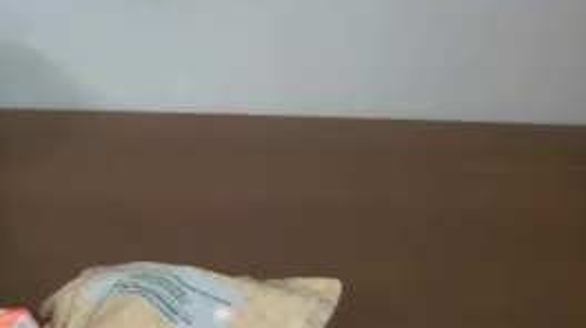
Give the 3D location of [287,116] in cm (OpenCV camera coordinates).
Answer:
(-0.6, -4.1, 63.4)

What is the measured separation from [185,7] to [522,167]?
295 mm

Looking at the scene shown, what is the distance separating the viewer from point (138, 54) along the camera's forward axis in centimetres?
60.7

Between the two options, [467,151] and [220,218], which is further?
[467,151]

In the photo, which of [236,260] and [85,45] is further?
[85,45]

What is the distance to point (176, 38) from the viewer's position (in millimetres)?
602

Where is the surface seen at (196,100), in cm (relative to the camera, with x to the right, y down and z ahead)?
(-8.5, -5.5, 62.8)

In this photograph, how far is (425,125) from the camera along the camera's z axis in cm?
62.9

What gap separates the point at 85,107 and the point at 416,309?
0.363 m

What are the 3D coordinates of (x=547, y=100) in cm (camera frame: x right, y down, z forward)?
(21.8, -5.4, 64.2)

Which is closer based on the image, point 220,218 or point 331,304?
point 331,304

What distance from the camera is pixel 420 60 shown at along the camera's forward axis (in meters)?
0.620

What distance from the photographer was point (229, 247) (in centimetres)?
44.3

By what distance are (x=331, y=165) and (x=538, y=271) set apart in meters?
0.175

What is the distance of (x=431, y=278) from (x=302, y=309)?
111mm

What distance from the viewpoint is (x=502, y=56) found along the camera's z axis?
62.1 cm

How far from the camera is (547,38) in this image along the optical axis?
2.019 feet

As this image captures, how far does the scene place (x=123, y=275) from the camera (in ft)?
1.137

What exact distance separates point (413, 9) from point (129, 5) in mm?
231

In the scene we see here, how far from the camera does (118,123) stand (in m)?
0.601

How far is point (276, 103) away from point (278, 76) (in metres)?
0.024

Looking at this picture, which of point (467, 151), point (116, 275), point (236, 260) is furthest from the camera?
point (467, 151)

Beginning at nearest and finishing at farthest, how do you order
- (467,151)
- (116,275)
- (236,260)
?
(116,275), (236,260), (467,151)
